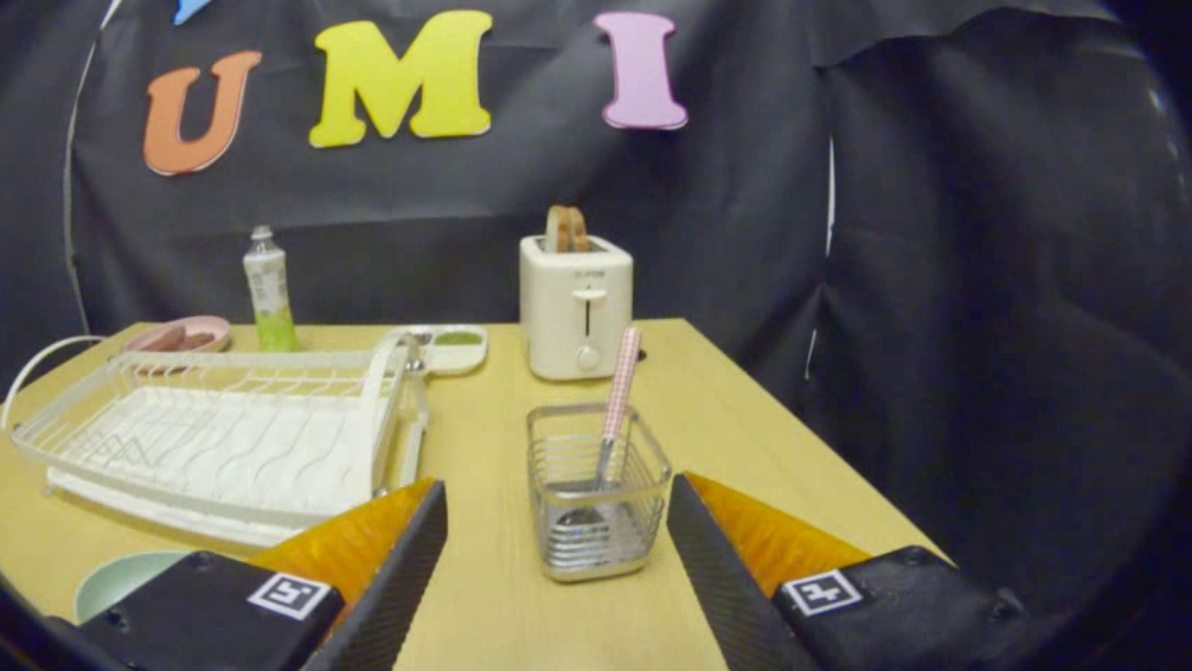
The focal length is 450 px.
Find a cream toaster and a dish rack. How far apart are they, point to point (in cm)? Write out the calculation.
Cream toaster: at (573, 304), depth ≈ 50.8 cm
Dish rack: at (214, 444), depth ≈ 32.1 cm
Gap across the image ≈ 38.9 cm
Depth gap = 50.8 − 32.1 = 18.7 cm
Distance = √(gap across the image² + depth gap²) = √(38.9² + 18.7²) = 43.2 cm
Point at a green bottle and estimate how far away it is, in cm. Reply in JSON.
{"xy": [266, 291], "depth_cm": 52.5}
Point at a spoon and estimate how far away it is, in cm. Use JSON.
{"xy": [615, 408], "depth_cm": 28.1}
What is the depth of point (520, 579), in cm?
23.7
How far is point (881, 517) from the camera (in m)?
0.254
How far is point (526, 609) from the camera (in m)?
0.211
